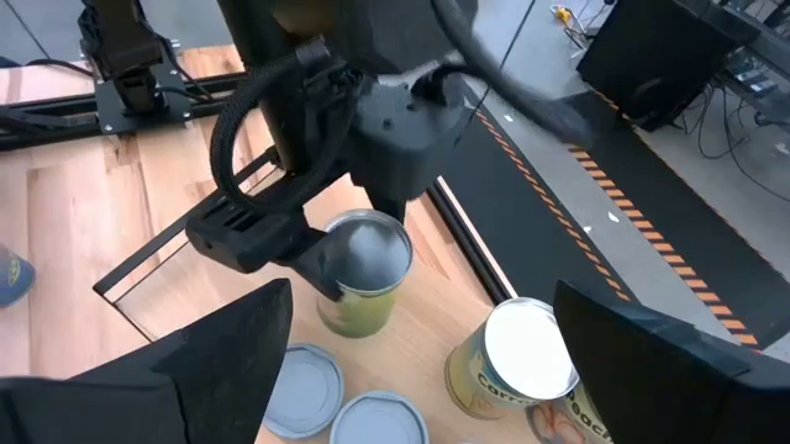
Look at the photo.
- How far should you strafe to line up with the white-topped can at 527,355 in mm?
= right: 79
- gripper to the silver-topped can at 361,271: go left or go right?
= left
- What forward distance along the gripper's axis separates the fingertips from the white-topped can at 527,355 in mm? Just the number.
= 120
- Is the silver-topped can at 361,271 beyond where the jaws end up after a 77 millimetres advance along their pointing direction? Return a boolean.
= true
- For alignment with the white-topped can at 527,355, how much vertical motion in the tool frame does the gripper need in mm?
= down: 118
